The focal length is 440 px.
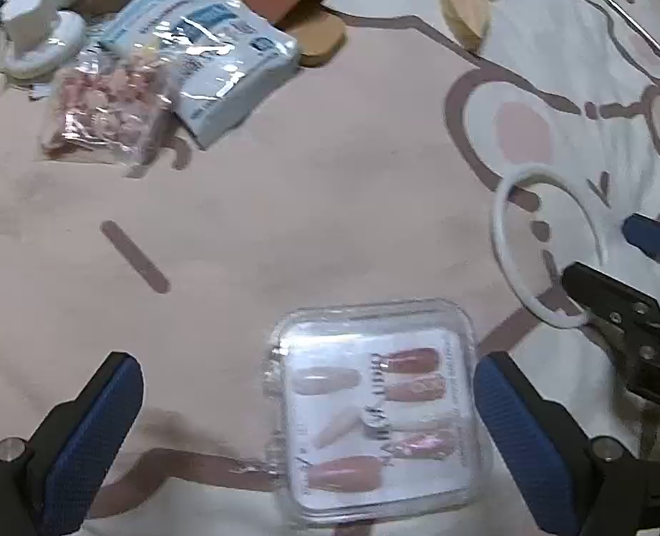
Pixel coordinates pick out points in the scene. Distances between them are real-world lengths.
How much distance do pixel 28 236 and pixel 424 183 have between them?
0.170 meters

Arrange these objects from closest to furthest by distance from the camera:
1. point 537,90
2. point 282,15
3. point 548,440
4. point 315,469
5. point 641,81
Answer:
point 548,440, point 315,469, point 282,15, point 537,90, point 641,81

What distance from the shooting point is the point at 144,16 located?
0.578 feet

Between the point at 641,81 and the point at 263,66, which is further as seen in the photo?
the point at 641,81

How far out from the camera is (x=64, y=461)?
0.069 metres

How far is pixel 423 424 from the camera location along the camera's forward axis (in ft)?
0.481

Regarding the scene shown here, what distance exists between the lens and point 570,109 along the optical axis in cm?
23.0

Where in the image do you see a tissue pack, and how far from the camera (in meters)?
[211,48], 0.177 meters

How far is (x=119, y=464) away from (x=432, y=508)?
10.9 centimetres

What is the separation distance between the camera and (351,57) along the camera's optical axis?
0.682ft

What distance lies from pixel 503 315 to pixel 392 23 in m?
0.173

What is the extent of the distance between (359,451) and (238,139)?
5.26 inches

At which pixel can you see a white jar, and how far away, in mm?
(29, 22), 151 mm

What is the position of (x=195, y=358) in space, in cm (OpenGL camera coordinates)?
(-4.6, -3.2, -14.6)

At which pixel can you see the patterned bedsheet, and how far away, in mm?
[236, 247], 162 mm

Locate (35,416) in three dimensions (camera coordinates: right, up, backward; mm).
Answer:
(-103, -55, -124)

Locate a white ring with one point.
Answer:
(537, 240)

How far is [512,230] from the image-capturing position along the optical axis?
188 mm

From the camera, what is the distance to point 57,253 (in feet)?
0.487

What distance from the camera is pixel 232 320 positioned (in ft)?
0.501

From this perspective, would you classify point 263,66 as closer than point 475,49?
Yes

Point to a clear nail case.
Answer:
(372, 412)
